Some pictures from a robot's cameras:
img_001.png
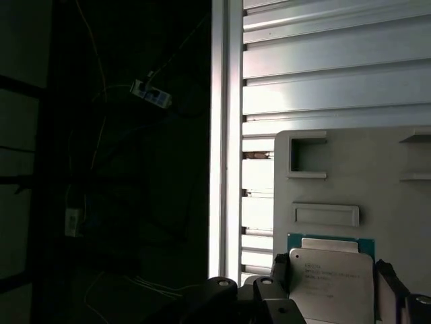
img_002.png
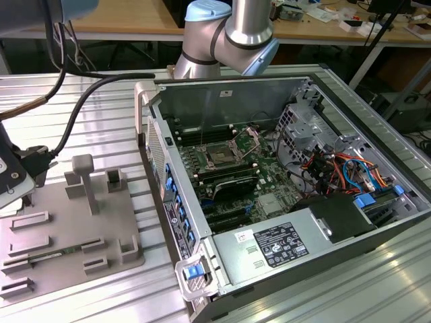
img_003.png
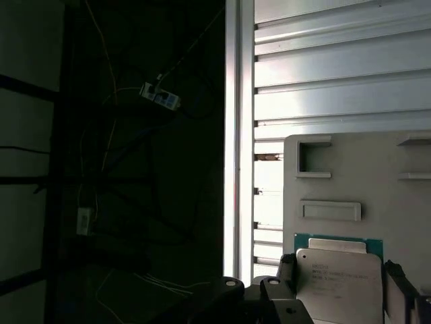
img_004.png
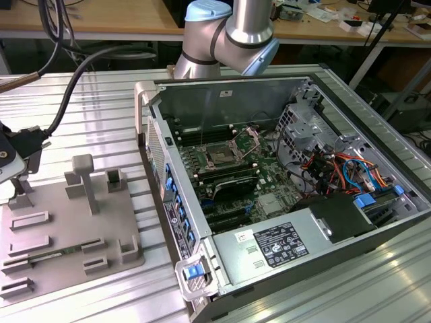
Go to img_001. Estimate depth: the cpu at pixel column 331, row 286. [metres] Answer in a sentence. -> The camera is separated from the cpu at pixel column 331, row 286 by 0.14 m.
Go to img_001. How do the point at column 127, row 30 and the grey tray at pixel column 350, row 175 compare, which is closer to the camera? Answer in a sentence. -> Looking at the point at column 127, row 30 and the grey tray at pixel column 350, row 175, what sits nearer the lens is the grey tray at pixel column 350, row 175.
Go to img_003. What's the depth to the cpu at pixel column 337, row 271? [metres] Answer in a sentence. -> Measured from the camera, the cpu at pixel column 337, row 271 is 0.14 m away.
